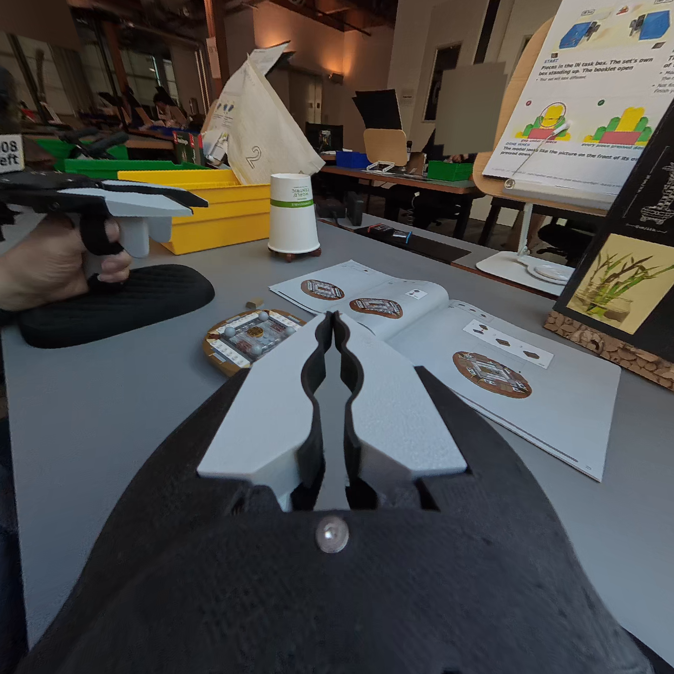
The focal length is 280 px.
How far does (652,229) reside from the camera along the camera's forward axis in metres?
0.26

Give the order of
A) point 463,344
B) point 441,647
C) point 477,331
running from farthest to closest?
point 477,331 → point 463,344 → point 441,647

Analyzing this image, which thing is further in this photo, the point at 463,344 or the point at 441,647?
the point at 463,344

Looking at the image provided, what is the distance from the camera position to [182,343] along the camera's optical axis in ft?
0.95

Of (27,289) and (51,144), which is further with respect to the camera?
(51,144)

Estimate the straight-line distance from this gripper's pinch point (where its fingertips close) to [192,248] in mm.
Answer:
438

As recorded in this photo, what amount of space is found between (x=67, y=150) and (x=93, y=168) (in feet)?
2.38

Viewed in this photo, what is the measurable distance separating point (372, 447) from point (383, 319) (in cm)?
25.8

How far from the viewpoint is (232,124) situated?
24.17 inches

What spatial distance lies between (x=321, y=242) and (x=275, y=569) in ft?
1.92

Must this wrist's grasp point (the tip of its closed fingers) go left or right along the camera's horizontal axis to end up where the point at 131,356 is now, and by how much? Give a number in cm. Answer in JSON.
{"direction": "left", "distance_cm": 19.3}

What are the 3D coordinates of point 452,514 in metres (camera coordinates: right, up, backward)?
(0.023, -0.035, -0.056)

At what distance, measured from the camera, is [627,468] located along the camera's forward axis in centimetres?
20.5

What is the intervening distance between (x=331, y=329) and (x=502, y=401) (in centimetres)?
20.1

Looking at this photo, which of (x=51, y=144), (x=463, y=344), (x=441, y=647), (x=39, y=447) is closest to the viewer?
(x=441, y=647)

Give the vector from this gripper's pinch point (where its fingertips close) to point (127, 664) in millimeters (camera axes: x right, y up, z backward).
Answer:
(-26, -57, 116)

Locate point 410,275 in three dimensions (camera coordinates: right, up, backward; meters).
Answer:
(0.122, 0.103, -0.473)

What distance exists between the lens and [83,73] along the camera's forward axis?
183.06 inches

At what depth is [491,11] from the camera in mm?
3376

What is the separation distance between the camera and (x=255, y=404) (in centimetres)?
8.2

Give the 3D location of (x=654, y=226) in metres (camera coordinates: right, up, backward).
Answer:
(0.291, 0.101, -0.259)

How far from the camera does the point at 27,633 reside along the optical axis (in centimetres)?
12.2

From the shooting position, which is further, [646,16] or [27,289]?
[646,16]

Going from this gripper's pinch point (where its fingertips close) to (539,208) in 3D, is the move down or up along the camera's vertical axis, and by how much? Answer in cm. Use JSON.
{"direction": "up", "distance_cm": 63.8}

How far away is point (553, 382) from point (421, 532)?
0.979 feet

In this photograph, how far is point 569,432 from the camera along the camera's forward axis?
227 millimetres

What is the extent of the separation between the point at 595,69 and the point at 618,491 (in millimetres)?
499
